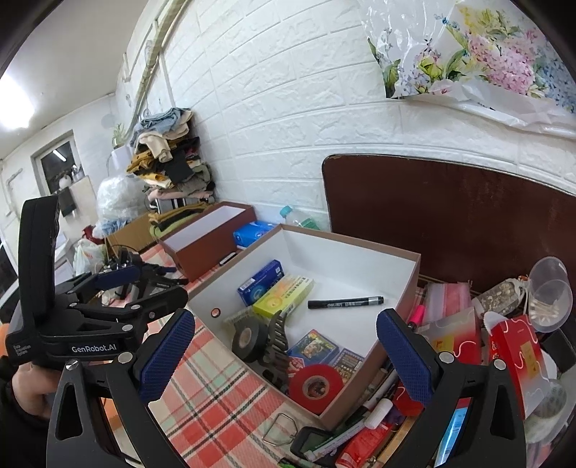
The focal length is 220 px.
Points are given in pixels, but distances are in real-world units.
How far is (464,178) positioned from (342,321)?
0.310 metres

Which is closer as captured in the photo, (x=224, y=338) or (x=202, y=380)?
(x=202, y=380)

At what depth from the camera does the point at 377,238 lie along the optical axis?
1.368ft

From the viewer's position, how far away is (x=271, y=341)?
0.309 m

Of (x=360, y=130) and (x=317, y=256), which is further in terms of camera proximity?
(x=317, y=256)

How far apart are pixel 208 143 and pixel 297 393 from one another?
0.743m

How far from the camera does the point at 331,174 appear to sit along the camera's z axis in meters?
0.416

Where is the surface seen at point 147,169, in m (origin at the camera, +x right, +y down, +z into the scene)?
(-0.478, -0.264, 0.619)

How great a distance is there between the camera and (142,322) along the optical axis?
113 millimetres

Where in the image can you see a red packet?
(518, 353)

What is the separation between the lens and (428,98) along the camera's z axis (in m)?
0.208

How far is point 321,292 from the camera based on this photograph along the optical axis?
438mm

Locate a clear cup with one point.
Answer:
(549, 293)

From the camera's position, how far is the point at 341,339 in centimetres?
33.1

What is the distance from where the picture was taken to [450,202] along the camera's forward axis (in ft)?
0.894

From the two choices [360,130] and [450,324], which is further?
[360,130]

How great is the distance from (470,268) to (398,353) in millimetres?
338

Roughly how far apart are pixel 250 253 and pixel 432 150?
0.381 metres

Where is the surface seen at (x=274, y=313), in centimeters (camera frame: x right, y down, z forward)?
(-2.2, 11.8, 37.8)
